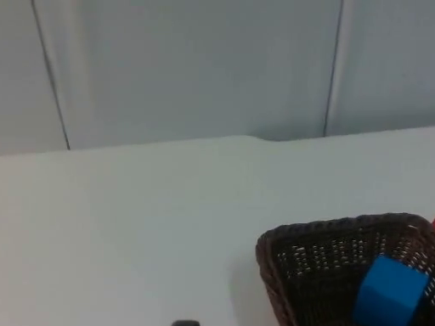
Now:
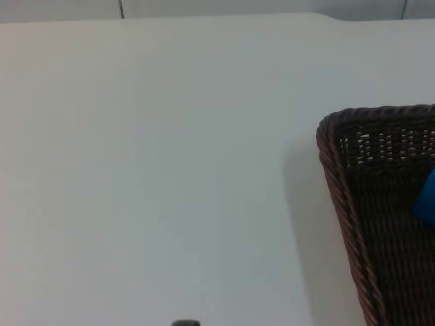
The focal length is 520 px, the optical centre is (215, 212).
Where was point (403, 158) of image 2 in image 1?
[337, 266]
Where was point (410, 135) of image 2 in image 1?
[341, 245]
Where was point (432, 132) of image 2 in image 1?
[360, 242]
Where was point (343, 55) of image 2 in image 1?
[275, 172]
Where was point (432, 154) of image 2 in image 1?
[363, 261]
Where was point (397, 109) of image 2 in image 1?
[325, 224]
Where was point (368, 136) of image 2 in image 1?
[303, 248]
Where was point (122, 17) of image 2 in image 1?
[68, 148]
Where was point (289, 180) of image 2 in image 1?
[235, 295]
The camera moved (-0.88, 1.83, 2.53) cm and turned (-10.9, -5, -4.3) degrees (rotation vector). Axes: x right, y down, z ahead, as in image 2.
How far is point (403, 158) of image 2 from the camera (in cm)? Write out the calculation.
In image 1: (337, 266)
Lens distortion: small
With the camera's turn undone = (337, 266) rotated by (10.9, 5, 4.3) degrees = (385, 178)
Disparity in y = 178 - 158 = 20 px
Pixels from centre = 178 - 212 = -34 px
Depth = (focal length * move down - pixels from centre * move ahead) / disparity = (520 * 1.83 - (-34) * 2.53) / 20 = (951.6 - (-86.02)) / 20 = 1037.62 / 20 = 51.9 cm
